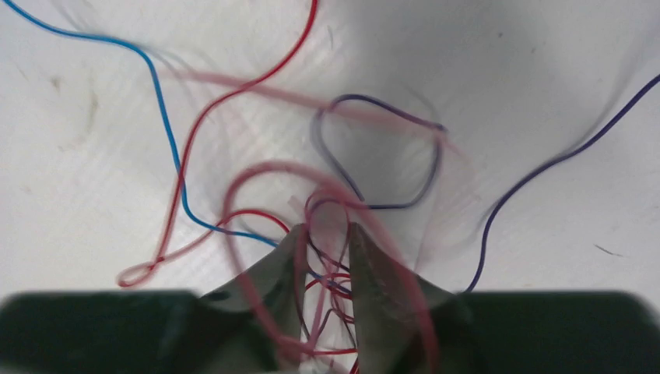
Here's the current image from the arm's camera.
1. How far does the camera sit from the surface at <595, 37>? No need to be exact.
approximately 0.11 m
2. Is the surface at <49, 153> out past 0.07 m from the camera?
yes
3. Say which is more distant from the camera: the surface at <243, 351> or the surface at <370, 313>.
the surface at <370, 313>
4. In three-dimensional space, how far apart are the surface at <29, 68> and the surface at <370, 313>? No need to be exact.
approximately 0.16 m
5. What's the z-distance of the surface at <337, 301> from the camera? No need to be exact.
approximately 0.17 m
